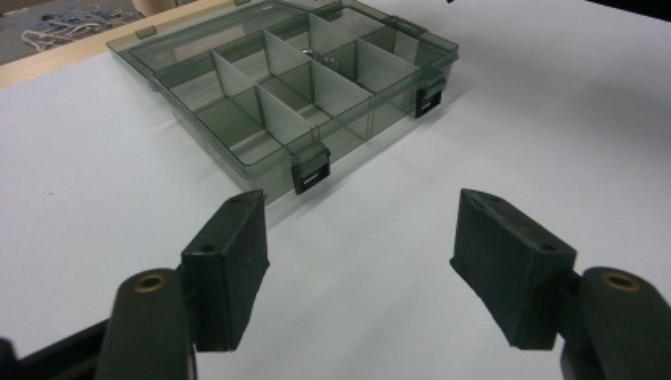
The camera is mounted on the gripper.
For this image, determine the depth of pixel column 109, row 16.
About 185.2 centimetres from the camera.
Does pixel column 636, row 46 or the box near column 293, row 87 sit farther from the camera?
My answer is pixel column 636, row 46.
